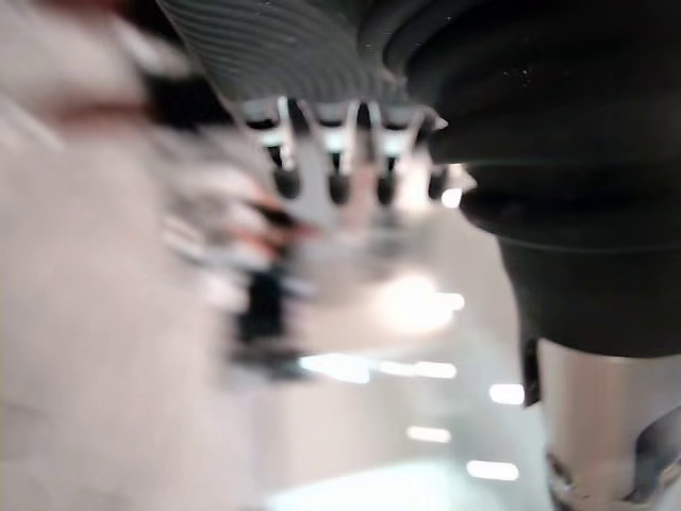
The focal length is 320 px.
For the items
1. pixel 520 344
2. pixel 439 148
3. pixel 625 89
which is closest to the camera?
pixel 625 89

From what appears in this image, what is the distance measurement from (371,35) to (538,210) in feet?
0.165

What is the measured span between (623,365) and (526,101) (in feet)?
0.253

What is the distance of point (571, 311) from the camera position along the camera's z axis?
71mm

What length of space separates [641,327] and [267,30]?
12.6 centimetres

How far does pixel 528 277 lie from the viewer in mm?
74

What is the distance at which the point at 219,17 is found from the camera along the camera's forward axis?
0.095 metres

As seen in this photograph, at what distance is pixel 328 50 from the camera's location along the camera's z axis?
3.88 inches

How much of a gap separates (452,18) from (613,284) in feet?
0.186

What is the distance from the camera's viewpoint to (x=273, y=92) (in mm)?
130

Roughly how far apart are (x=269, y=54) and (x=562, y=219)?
3.99 inches

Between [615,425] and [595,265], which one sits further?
[615,425]

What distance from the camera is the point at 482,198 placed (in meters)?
0.075

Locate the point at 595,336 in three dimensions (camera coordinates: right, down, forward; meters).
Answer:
(0.056, 0.016, 0.073)

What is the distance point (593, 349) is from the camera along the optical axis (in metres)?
0.079

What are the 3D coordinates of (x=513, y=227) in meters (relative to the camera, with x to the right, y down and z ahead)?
(0.034, -0.008, 0.067)

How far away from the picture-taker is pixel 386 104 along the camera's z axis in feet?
0.497

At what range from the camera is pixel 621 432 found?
0.321ft

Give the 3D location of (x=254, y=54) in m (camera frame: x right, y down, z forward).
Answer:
(-0.032, -0.072, 0.109)

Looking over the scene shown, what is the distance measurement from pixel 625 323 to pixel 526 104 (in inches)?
1.99

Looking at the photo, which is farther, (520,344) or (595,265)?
(520,344)

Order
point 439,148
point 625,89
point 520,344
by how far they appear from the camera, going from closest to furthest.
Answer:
point 625,89 → point 439,148 → point 520,344

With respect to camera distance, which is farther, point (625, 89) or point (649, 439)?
point (649, 439)
